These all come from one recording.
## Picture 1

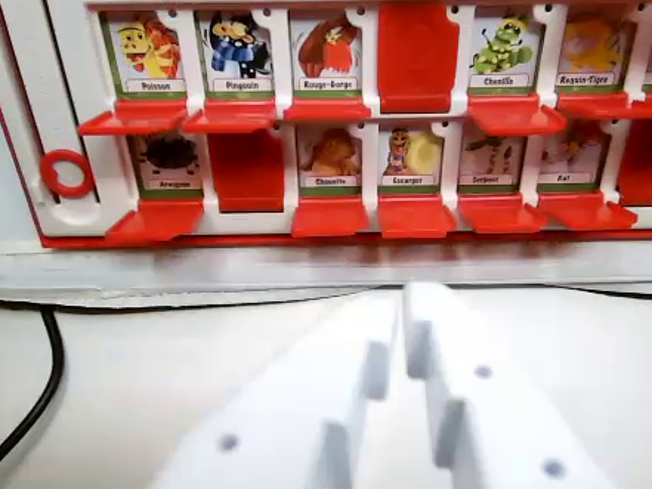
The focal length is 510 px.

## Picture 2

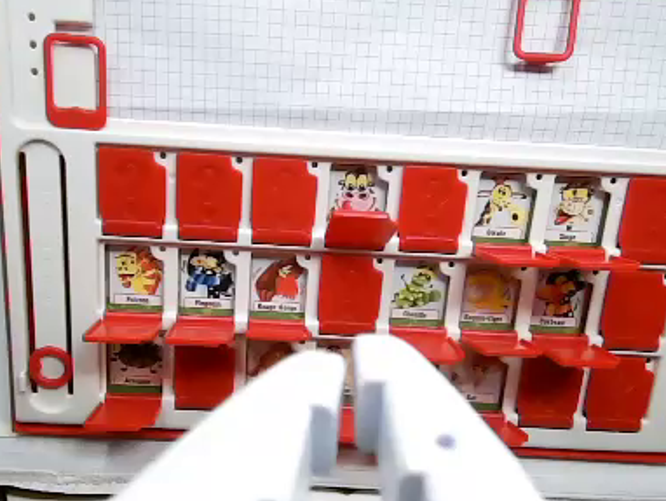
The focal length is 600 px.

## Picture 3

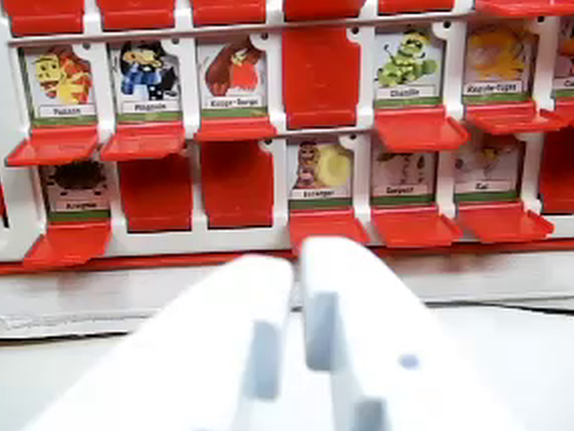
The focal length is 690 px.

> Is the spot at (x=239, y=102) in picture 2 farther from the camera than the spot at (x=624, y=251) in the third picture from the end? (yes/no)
yes
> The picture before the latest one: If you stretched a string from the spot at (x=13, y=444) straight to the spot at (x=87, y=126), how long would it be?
around 0.152 metres
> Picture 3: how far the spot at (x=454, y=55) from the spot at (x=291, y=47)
around 0.059 metres
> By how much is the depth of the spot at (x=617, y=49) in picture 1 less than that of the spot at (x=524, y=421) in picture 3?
0.097 metres
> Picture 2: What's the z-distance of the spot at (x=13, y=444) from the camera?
around 0.268 metres
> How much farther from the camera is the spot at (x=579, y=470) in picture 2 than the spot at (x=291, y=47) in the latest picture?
0.048 metres
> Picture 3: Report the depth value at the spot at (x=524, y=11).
around 0.239 metres
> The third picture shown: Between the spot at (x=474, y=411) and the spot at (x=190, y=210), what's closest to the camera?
the spot at (x=474, y=411)
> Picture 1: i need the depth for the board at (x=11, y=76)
around 0.188 metres
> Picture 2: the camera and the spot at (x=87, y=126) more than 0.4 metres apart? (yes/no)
no
